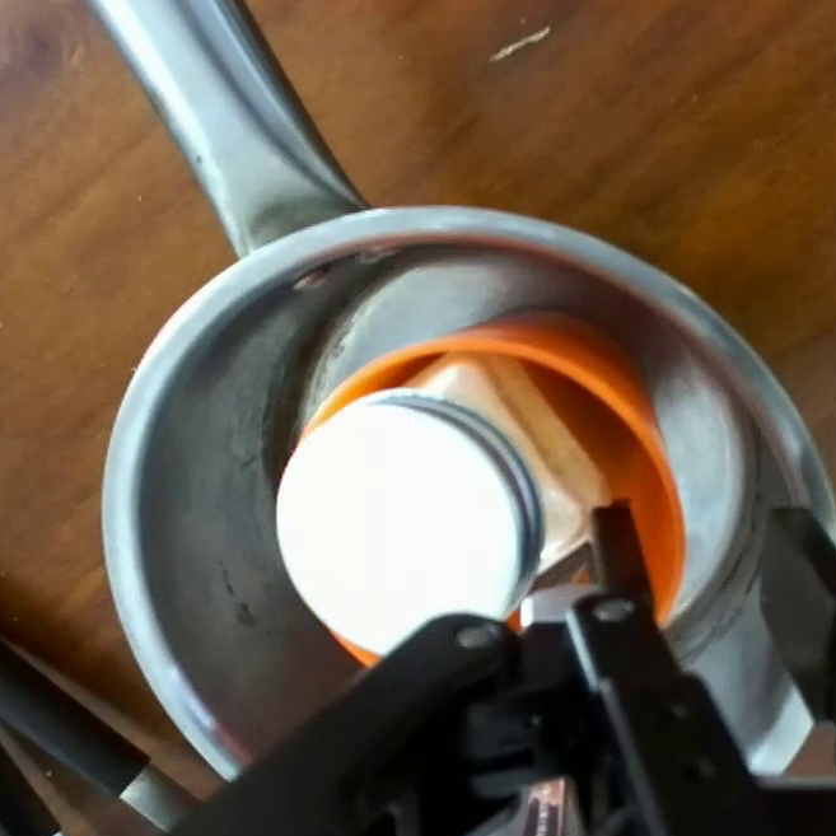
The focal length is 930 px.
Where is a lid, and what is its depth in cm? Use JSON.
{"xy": [406, 510], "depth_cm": 15.3}
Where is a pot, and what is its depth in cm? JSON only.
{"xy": [406, 271], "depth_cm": 24.4}
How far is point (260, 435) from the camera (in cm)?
24.7
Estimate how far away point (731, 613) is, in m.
0.245
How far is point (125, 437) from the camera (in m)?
0.191
